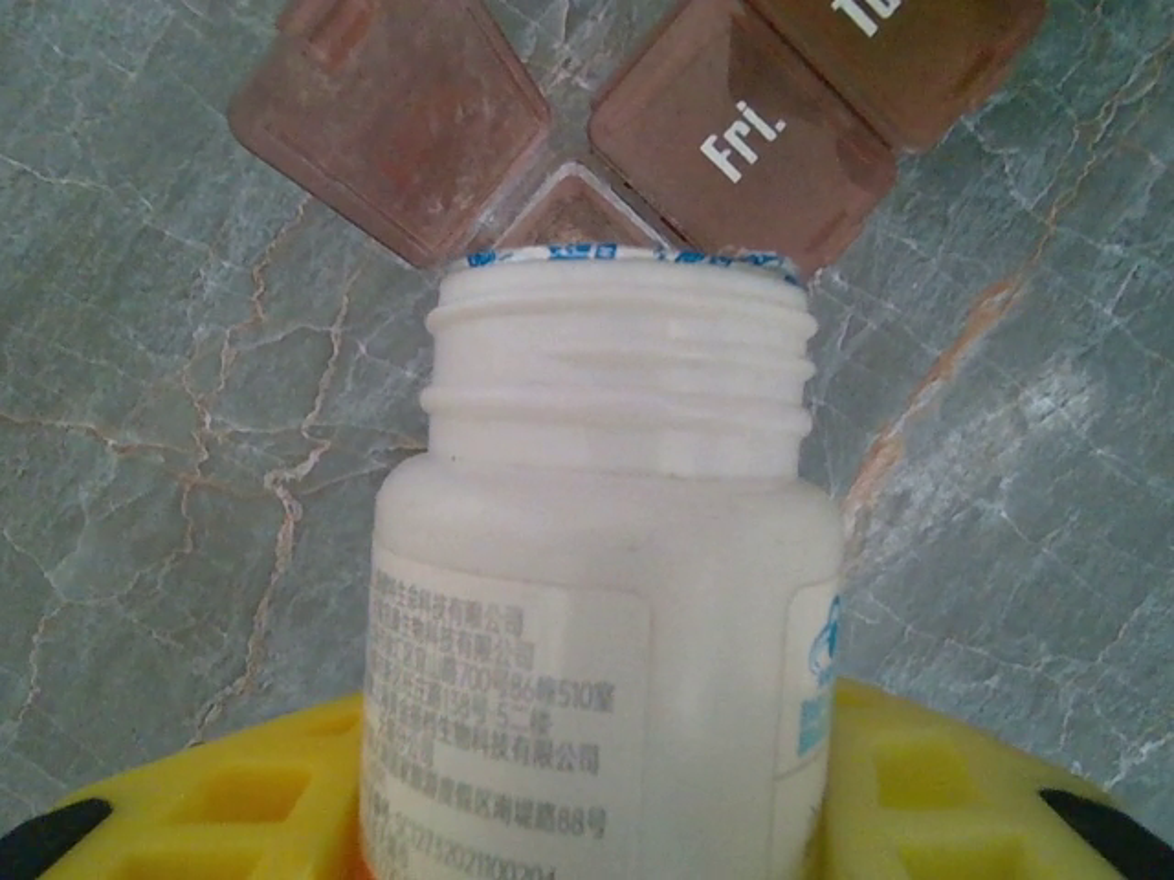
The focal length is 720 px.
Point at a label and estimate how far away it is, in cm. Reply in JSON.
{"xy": [503, 710], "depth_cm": 5.6}
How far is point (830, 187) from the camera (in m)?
0.101
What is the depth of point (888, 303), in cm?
12.7
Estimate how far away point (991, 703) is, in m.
0.141
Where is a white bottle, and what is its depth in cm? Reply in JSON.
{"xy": [606, 605], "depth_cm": 5.5}
